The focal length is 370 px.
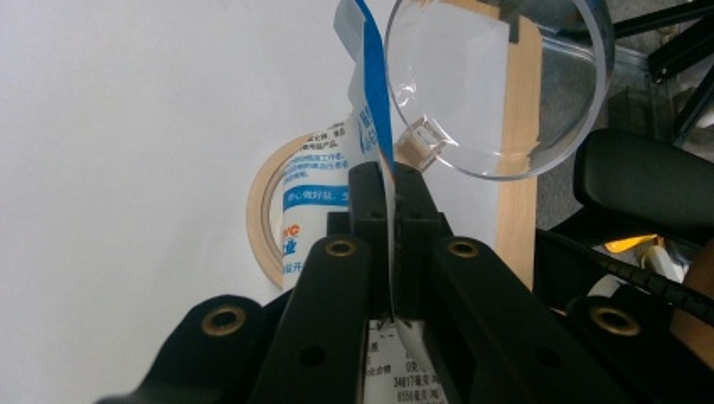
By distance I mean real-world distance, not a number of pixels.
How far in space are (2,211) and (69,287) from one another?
63 millimetres

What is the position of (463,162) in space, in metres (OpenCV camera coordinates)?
(0.044, -0.016, 0.150)

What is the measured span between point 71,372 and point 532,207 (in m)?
0.328

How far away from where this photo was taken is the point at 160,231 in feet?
0.761

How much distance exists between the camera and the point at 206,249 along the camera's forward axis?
9.20 inches

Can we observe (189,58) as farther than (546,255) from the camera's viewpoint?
No

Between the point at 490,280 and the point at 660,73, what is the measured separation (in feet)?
5.084

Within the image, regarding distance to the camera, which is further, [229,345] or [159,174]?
[159,174]

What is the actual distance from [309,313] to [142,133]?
0.789 feet

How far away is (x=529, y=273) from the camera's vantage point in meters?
0.275

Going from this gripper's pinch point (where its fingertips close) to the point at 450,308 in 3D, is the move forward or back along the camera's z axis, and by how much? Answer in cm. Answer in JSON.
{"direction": "back", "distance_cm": 4.4}

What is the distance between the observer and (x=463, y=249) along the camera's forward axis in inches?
3.15

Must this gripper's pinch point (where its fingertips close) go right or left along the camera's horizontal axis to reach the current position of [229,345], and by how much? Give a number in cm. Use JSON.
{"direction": "left", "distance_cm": 2.9}

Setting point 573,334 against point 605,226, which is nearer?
point 573,334

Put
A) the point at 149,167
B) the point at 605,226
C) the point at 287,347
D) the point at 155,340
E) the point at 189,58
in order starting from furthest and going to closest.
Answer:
1. the point at 605,226
2. the point at 189,58
3. the point at 149,167
4. the point at 155,340
5. the point at 287,347

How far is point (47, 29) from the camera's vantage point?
0.834ft

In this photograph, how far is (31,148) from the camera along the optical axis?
0.758 ft

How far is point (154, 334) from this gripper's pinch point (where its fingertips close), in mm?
183

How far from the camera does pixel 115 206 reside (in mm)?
231

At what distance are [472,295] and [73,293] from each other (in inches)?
9.56

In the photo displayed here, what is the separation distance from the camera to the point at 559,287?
0.354 metres

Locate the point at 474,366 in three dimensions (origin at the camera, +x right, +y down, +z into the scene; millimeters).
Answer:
(20, 28, 62)

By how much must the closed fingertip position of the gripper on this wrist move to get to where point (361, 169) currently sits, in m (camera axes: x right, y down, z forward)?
(-0.009, -0.012, 0.004)

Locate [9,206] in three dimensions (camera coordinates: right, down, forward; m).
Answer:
(-0.211, 0.002, 0.220)

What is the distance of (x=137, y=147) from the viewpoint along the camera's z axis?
0.243 metres

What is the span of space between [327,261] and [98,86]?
0.262 m

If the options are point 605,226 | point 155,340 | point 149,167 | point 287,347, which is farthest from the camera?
point 605,226
